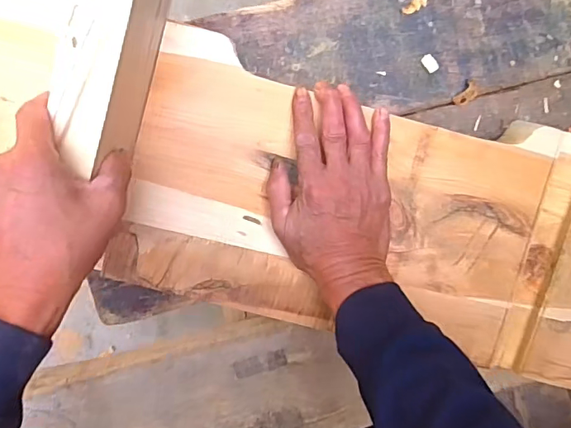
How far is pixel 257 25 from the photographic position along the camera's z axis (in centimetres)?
47.3

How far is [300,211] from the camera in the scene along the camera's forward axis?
1.409 ft

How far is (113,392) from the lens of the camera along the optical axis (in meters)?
0.618

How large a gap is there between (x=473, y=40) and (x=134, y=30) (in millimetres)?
344

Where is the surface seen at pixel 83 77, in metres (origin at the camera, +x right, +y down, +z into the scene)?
(-0.143, -0.098, 0.331)

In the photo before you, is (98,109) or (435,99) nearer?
(98,109)

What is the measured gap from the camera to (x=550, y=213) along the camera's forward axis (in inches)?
19.41

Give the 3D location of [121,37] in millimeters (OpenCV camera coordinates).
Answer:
(-115, -124, 324)

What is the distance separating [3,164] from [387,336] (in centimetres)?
30.2

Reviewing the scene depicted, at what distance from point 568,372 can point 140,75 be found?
1.703 feet

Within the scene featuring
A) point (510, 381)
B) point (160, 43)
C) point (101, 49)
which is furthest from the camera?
point (510, 381)

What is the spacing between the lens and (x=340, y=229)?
427mm

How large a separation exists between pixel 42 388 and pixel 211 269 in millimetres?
294

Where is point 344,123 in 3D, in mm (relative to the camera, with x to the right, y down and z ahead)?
(54, -84, 429)

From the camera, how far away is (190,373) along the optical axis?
617 mm

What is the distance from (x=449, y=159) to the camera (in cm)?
45.7

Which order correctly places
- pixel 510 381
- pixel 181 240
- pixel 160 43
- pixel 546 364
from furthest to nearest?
pixel 510 381
pixel 546 364
pixel 181 240
pixel 160 43

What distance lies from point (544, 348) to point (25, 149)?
1.685ft

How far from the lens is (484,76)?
1.617 ft

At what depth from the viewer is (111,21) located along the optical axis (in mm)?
321

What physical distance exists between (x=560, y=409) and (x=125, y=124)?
51.31 inches

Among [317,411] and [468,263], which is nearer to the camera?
[468,263]

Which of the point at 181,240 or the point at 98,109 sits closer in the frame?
the point at 98,109
